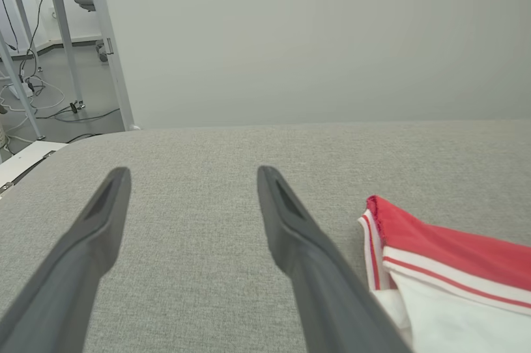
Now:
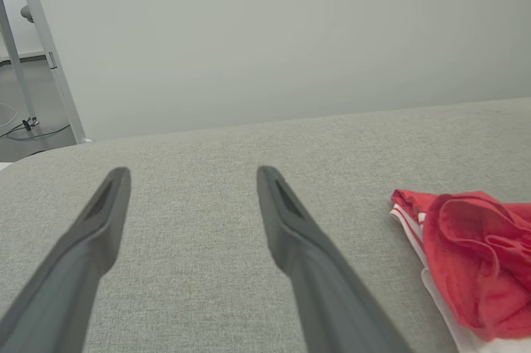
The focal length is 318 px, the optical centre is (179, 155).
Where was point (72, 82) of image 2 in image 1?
[127, 68]
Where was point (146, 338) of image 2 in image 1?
[212, 335]
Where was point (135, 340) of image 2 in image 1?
[200, 336]
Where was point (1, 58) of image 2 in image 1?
[52, 42]
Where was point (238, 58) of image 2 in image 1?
[300, 52]
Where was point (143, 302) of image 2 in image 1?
[207, 298]
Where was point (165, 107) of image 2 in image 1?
[217, 99]
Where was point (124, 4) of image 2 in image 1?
out of view
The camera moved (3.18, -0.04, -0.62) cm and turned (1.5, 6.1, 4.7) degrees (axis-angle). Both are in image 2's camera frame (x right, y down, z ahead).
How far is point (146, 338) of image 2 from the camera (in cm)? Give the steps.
Same point in image 1: (212, 335)
Lens distortion: small
With the camera's turn undone = (212, 335) rotated by (-1.5, -6.1, -4.7) degrees = (193, 343)
Parallax in x = 193 - 146 = 47 px
Pixels from centre = 193 - 179 = 14 px
Depth = (focal length · move right - pixels from centre · move ahead) / parallax = (318 · 3.18 - 14 · (-0.62)) / 47 = (1011.24 - (-8.68)) / 47 = 1019.92 / 47 = 21.7 cm
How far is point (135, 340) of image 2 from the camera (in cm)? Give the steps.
Same point in image 1: (200, 336)
Lens distortion: small
With the camera's turn undone = (200, 336) rotated by (-1.5, -6.1, -4.7) degrees = (181, 345)
Parallax in x = 181 - 135 = 46 px
Pixels from centre = 181 - 179 = 2 px
Depth = (focal length · move right - pixels from centre · move ahead) / parallax = (318 · 3.18 - 2 · (-0.62)) / 46 = (1011.24 - (-1.24)) / 46 = 1012.48 / 46 = 22.0 cm
